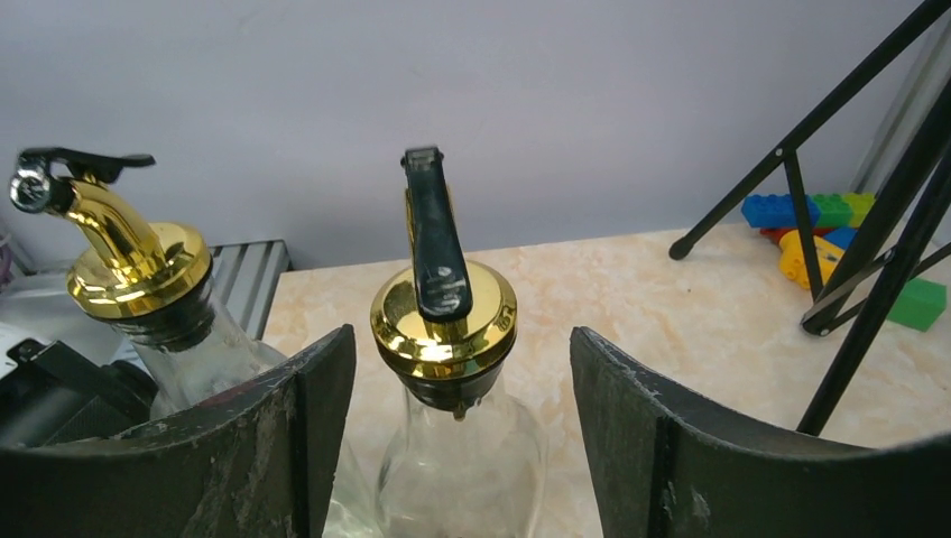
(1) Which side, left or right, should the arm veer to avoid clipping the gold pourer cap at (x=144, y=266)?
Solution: right
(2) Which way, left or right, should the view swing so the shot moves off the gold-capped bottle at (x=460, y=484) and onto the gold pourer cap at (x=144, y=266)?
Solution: left
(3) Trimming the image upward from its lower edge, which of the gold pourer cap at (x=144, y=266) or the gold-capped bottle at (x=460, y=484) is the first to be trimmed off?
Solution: the gold-capped bottle
